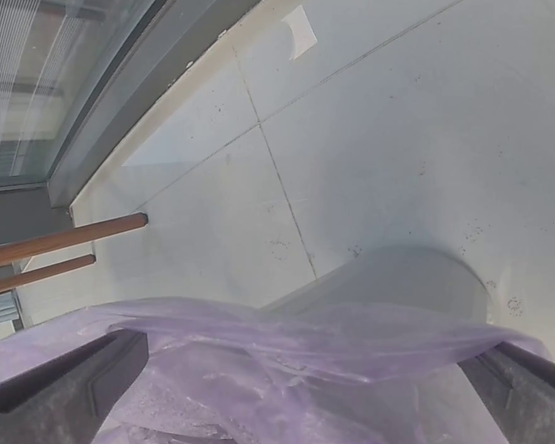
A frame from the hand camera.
- Who is nearer to the camera, point (113, 55) or point (248, 101)? Reply in plain English.
- Point (248, 101) is nearer the lens.
- Is point (337, 73) nearer to the point the photo was taken from than point (490, 260)? (Y/N)
- N
- In terms of distance to the camera, which is greater: point (291, 24) or point (273, 285)? Reply in plain English.
- Point (273, 285) is the farther one.
- Tell me the distance from the camera to point (510, 149). Reply in plain English.
- It's about 9.0 in away.
- I'm wondering how far point (510, 149) is from point (337, 73). Reply in plain English.
- Estimated: 7.0 in.
